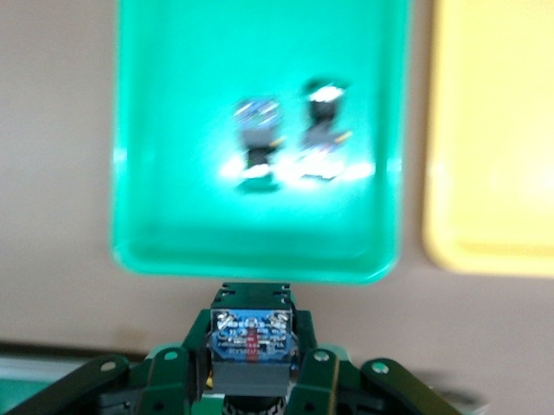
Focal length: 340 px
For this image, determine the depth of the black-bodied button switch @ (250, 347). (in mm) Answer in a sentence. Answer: The z-distance from the camera to the black-bodied button switch @ (250, 347) is 137 mm.
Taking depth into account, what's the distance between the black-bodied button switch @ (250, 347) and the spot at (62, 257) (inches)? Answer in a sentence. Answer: Between the black-bodied button switch @ (250, 347) and the spot at (62, 257), the distance is 10.7 in.
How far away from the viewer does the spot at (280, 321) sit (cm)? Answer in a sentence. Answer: Seen from the camera, the spot at (280, 321) lies at a depth of 13.7 cm.
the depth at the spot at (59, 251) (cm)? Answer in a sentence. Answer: The spot at (59, 251) appears at a camera distance of 32.3 cm.
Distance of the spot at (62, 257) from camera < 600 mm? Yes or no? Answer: Yes
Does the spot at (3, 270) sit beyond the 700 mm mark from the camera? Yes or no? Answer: No
